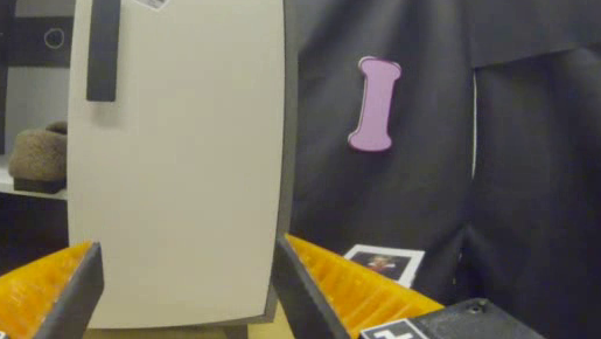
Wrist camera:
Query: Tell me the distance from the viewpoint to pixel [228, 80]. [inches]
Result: The depth is 15.3 inches.
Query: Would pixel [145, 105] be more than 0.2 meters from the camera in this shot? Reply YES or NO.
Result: YES.
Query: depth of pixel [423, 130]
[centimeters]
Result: It's roughly 111.8 centimeters from the lens.
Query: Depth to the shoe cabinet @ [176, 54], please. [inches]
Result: 14.2 inches from the camera.
